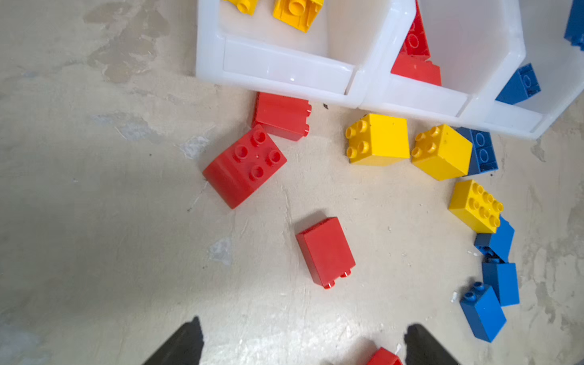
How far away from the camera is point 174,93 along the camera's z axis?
0.623 feet

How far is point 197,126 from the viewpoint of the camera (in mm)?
192

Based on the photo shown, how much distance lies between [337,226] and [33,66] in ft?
0.688

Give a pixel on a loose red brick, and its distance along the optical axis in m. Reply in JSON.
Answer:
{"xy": [326, 252], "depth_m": 0.193}

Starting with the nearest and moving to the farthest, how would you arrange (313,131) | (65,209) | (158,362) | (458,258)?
(158,362) → (65,209) → (313,131) → (458,258)

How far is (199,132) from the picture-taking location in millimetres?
192

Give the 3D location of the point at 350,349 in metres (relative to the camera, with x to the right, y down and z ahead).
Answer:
(0.045, 0.121, 0.203)

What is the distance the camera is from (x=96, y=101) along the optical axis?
17.4 cm

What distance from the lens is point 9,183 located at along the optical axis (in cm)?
15.3

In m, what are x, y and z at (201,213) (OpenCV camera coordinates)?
(-0.060, 0.020, 0.183)

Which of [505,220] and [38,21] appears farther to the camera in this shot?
[505,220]

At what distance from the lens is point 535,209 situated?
314 millimetres

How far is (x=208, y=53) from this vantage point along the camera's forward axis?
161 mm

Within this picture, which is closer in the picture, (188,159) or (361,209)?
(188,159)

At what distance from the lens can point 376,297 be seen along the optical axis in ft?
0.714

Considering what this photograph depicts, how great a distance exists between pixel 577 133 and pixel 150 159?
1.833 feet

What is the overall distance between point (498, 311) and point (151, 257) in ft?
0.990

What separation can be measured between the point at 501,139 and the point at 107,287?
405 millimetres
